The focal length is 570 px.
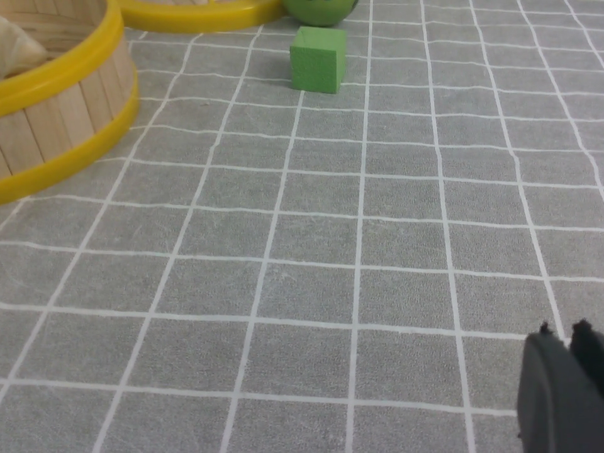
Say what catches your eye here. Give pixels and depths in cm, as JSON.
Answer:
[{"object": "steamer", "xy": [31, 158], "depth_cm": 28.1}]

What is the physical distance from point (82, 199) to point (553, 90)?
0.279 metres

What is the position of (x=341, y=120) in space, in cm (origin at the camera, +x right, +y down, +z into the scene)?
(2.3, -6.1, 32.9)

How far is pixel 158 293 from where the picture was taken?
234 millimetres

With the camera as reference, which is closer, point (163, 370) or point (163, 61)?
point (163, 370)

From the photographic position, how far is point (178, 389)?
0.200 m

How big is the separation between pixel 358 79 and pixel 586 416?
0.308 metres

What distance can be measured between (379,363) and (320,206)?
0.091 m

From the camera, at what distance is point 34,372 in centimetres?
20.8

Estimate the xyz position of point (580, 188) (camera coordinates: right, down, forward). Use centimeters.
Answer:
(13.6, -1.9, 27.5)

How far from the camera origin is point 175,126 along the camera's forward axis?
0.329m

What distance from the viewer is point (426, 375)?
0.653 ft

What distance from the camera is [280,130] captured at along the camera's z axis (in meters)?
0.323

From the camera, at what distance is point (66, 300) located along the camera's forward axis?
0.766 feet

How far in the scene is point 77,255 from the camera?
0.253 m

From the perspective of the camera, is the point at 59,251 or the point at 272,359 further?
the point at 59,251

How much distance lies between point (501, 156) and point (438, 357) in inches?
5.41

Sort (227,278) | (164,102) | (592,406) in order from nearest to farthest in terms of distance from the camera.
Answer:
(592,406) → (227,278) → (164,102)
